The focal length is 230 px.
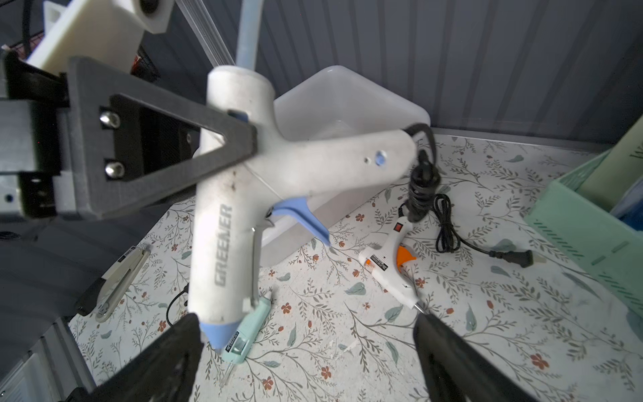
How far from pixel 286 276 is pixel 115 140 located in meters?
0.348

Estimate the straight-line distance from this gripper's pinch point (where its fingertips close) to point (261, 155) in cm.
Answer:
9.5

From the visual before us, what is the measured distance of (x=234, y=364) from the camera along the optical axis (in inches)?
14.11

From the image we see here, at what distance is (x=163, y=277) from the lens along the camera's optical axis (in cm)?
50.0

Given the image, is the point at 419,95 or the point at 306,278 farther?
the point at 419,95

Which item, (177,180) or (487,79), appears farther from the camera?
(487,79)

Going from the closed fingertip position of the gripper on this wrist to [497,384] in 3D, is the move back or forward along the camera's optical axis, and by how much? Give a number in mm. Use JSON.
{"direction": "back", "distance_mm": 37}

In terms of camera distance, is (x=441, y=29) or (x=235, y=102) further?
(x=441, y=29)

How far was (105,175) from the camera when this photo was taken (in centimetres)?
10.6

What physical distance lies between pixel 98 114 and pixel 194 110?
40 millimetres

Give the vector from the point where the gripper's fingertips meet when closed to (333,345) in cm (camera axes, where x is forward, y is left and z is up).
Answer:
(23.7, -3.1, -15.4)

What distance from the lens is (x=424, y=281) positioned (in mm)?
343

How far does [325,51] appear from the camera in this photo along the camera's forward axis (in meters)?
0.548

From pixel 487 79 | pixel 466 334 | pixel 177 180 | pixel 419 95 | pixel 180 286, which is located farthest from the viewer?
pixel 419 95

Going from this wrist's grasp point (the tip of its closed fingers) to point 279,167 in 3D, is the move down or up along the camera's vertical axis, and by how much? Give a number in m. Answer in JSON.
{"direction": "up", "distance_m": 0.069}

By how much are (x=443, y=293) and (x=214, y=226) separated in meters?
0.334

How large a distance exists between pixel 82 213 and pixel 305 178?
0.115 meters

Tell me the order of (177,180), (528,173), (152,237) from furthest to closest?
1. (152,237)
2. (528,173)
3. (177,180)

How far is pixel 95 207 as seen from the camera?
0.102 m

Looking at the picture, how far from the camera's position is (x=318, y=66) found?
0.590 m

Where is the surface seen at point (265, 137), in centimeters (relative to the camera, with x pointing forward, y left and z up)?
(14.2, 2.9, 3.5)

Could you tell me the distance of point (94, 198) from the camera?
0.102m

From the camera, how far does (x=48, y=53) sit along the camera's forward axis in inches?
4.17

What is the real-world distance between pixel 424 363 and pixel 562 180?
1.143ft

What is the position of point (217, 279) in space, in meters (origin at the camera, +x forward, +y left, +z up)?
(0.138, 0.057, -0.047)

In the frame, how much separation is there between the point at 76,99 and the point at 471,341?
0.420m

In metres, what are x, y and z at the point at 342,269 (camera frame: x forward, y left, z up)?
(0.392, -0.054, -0.117)
